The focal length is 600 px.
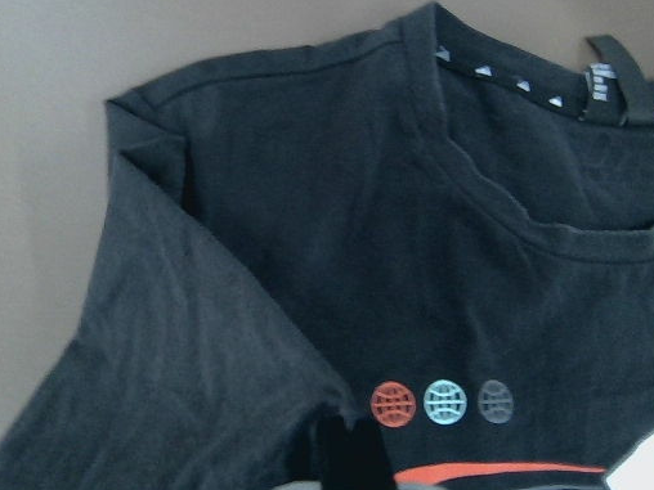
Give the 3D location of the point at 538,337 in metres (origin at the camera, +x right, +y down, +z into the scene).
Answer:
(0.098, 0.043, 0.281)

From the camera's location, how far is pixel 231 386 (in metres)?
0.209

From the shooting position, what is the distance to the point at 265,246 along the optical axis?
265mm

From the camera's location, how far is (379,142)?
0.285 meters

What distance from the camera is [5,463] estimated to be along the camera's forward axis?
8.26 inches

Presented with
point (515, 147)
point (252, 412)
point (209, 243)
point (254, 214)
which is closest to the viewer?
point (252, 412)

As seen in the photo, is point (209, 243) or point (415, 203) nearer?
point (209, 243)

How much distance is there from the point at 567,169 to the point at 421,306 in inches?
4.46

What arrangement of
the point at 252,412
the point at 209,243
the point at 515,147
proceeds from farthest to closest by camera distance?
the point at 515,147 → the point at 209,243 → the point at 252,412

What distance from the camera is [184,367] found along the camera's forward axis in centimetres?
21.9

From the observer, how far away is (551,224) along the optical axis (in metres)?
0.300

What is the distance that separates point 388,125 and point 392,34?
46mm

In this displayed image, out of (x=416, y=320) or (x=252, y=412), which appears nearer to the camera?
(x=252, y=412)

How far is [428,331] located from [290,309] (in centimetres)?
6.3

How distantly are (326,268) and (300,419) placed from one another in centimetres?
9.5

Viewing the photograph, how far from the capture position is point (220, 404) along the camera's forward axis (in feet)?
0.688

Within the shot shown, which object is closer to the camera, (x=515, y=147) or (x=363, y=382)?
(x=363, y=382)

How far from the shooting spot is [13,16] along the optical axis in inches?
10.98

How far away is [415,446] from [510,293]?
0.084m

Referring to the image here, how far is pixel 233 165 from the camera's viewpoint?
0.881 feet

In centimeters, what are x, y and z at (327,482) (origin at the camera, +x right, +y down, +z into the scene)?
(0.0, 4.9, 12.4)

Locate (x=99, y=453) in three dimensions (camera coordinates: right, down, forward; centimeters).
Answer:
(-8.3, 7.6, 21.6)

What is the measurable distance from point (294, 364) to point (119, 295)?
8.3 centimetres
